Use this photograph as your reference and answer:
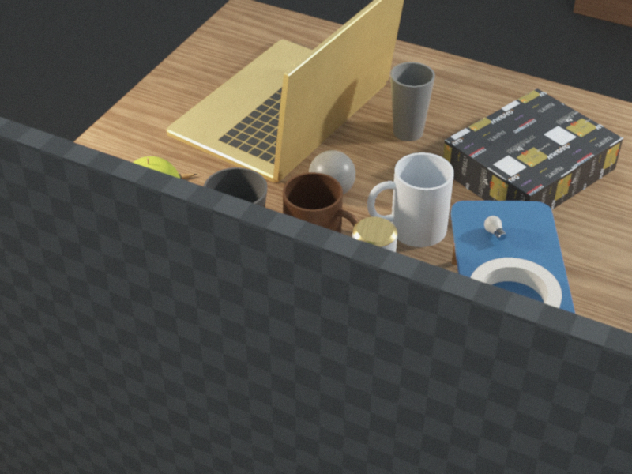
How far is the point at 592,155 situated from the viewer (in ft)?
4.905

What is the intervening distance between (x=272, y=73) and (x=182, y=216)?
3.135ft

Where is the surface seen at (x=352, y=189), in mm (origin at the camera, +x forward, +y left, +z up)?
(1529, -53, 69)

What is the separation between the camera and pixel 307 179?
1.404m

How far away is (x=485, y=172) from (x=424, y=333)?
0.757 m

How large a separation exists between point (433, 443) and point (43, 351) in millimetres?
414

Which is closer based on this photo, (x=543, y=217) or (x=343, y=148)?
(x=543, y=217)

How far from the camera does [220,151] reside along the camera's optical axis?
5.161ft

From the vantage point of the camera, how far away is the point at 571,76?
112.46 inches

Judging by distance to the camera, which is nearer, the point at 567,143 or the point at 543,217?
the point at 543,217

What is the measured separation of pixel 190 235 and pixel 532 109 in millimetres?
889

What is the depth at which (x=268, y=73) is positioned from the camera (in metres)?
1.725

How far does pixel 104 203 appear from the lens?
0.839 metres

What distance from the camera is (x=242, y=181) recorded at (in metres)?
1.404

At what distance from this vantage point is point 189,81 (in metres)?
1.726

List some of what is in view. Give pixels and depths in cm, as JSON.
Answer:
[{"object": "laptop", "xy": [306, 95], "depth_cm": 147.2}, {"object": "ball", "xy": [335, 167], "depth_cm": 146.9}]

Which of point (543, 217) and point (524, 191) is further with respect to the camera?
point (524, 191)

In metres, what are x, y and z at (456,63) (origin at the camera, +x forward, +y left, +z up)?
(1.770, -0.235, 0.291)
